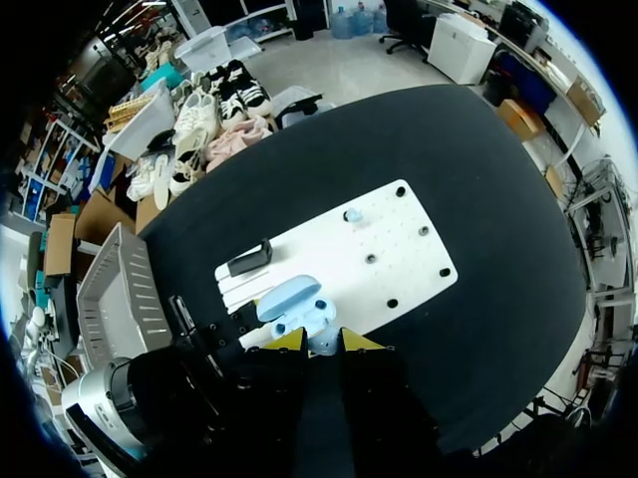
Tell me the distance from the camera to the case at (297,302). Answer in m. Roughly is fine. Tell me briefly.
Estimated at 0.14 m.
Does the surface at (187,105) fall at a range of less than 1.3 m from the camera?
Yes.
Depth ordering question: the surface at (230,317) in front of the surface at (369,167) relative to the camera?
Yes.
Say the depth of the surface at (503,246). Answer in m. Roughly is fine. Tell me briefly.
It's roughly 0.24 m from the lens.
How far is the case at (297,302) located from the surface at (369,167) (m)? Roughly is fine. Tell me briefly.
Roughly 0.23 m in a straight line.
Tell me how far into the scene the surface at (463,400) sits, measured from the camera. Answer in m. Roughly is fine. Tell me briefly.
I'd say 0.20 m.
